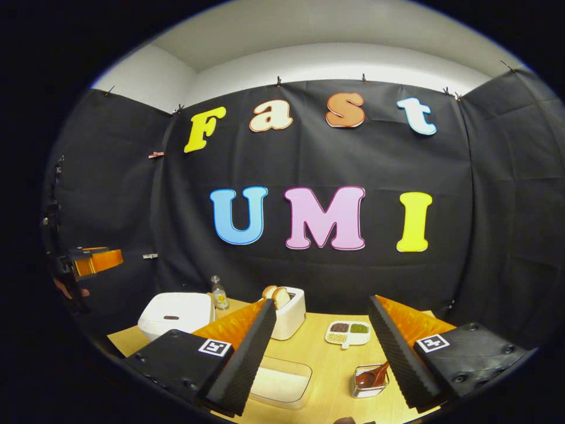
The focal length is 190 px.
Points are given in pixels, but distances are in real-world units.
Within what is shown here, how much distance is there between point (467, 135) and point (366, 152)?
2.193 feet

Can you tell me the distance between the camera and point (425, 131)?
0.664 meters

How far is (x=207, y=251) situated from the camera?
1003mm

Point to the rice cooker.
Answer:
(176,312)

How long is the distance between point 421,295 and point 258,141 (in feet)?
3.961

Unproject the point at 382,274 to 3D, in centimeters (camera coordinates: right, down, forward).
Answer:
(43.4, 32.0, 71.2)

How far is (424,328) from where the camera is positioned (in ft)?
0.206

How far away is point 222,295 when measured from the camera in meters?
0.756

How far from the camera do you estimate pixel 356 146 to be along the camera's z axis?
0.771 m

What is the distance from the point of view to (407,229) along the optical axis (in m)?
0.686

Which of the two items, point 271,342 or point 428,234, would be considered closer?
point 271,342

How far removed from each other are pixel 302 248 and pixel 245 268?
0.338 m

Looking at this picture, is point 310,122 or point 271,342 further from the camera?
point 310,122

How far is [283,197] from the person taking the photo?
866 mm

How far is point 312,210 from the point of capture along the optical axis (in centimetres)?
81.6

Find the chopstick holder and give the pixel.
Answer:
(366, 381)

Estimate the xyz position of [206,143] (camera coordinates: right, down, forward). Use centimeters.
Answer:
(-47.5, -46.1, 101.2)

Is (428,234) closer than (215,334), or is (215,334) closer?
(215,334)

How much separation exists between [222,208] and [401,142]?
0.952m
